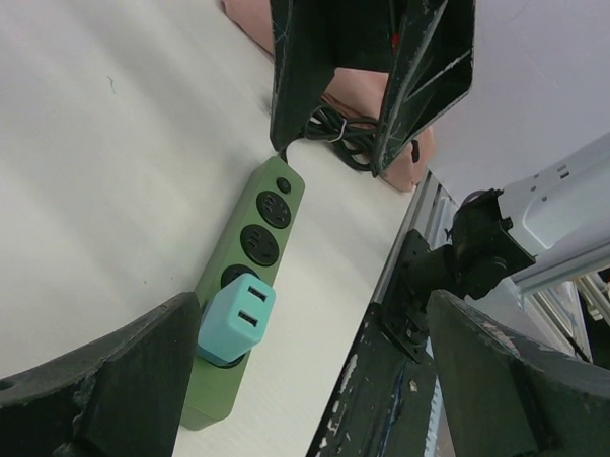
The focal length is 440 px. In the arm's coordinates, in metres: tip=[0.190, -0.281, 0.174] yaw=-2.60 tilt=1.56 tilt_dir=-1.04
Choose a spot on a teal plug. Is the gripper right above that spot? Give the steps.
Teal plug: pixel (235, 316)
Where the gripper would land: (123, 416)
Gap right in the picture ≈ 0.021 m
Gap up in the picture ≈ 0.040 m
Picture right, in the arm's axes = (cos(yaw), sin(yaw)) = (cos(-2.60), sin(-2.60)) = (-0.857, -0.516)
Picture up, in the arm's axes = (-sin(yaw), cos(yaw)) = (0.516, -0.857)
Move = gap right × picture right + gap up × picture up = 0.021 × (-0.857, -0.516) + 0.040 × (0.516, -0.857) = (0.003, -0.045) m
New position = tip + move = (0.190, -0.281) + (0.003, -0.045) = (0.193, -0.326) m
Distance to move = √(0.003² + (-0.045)²) = 0.045 m
Lined up (within 0.02 m)? 0.045 ≥ 0.02, so no
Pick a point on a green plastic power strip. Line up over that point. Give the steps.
Green plastic power strip: pixel (275, 186)
Where the gripper would land: (123, 416)
Gap right in the picture ≈ 0.068 m
Gap up in the picture ≈ 0.209 m
Picture right, in the arm's axes = (cos(yaw), sin(yaw)) = (cos(-2.60), sin(-2.60)) = (-0.857, -0.516)
Picture up, in the arm's axes = (-sin(yaw), cos(yaw)) = (0.516, -0.857)
Move = gap right × picture right + gap up × picture up = 0.068 × (-0.857, -0.516) + 0.209 × (0.516, -0.857) = (0.050, -0.214) m
New position = tip + move = (0.190, -0.281) + (0.050, -0.214) = (0.240, -0.495) m
Distance to move = √(0.050² + (-0.214)²) = 0.220 m
Lined up before moving (within 0.02 m)? 0.220 ≥ 0.02, so no
